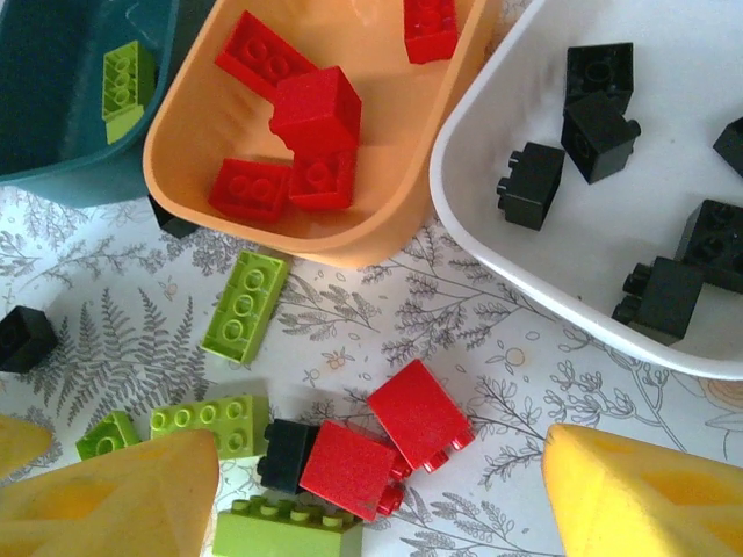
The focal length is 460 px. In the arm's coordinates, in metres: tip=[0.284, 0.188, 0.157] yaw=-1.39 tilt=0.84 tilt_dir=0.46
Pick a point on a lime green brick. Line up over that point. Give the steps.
Lime green brick: pixel (259, 528)
Going straight down, the gripper lands at: (455, 448)
Gap right in the picture ~ -0.091 m
Gap up in the picture ~ -0.033 m
Picture right, in the arm's axes = (cos(yaw), sin(yaw)) = (cos(-1.39), sin(-1.39)) = (0.180, -0.984)
Picture up, in the arm's axes = (-sin(yaw), cos(yaw)) = (0.984, 0.180)
Move = gap right * picture right + gap up * picture up = -0.091 * (0.180, -0.984) + (-0.033) * (0.984, 0.180) = (-0.049, 0.084) m
Target = tip + move = (0.284, 0.188) + (-0.049, 0.084) = (0.235, 0.272) m
Length of the move = sqrt((-0.049)**2 + 0.084**2) = 0.097 m
Lined up before moving (within 0.02 m)? 0.097 >= 0.02, so no
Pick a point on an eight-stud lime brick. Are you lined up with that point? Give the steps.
Eight-stud lime brick: pixel (236, 333)
Going straight down, the gripper lands at: (455, 448)
Gap right in the picture ~ -0.126 m
Gap up in the picture ~ 0.066 m
Picture right, in the arm's axes = (cos(yaw), sin(yaw)) = (cos(-1.39), sin(-1.39)) = (0.180, -0.984)
Picture up, in the arm's axes = (-sin(yaw), cos(yaw)) = (0.984, 0.180)
Move = gap right * picture right + gap up * picture up = -0.126 * (0.180, -0.984) + 0.066 * (0.984, 0.180) = (0.042, 0.136) m
Target = tip + move = (0.284, 0.188) + (0.042, 0.136) = (0.326, 0.324) m
Length of the move = sqrt(0.042**2 + 0.136**2) = 0.142 m
Lined up (within 0.02 m)? 0.142 >= 0.02, so no
